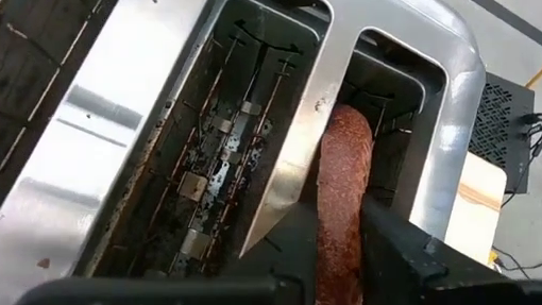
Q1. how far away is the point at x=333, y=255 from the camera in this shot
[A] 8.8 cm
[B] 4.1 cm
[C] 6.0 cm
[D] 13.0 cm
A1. [A] 8.8 cm

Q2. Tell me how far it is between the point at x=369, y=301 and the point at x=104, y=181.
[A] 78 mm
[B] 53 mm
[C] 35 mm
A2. [A] 78 mm

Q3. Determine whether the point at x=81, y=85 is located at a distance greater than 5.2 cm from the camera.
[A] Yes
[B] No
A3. [A] Yes

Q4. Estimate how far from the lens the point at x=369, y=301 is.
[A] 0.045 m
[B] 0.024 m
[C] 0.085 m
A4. [C] 0.085 m

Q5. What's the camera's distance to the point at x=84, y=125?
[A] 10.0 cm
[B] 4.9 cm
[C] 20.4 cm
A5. [A] 10.0 cm

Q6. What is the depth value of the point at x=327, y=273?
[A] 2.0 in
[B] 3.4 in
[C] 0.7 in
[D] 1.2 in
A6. [B] 3.4 in

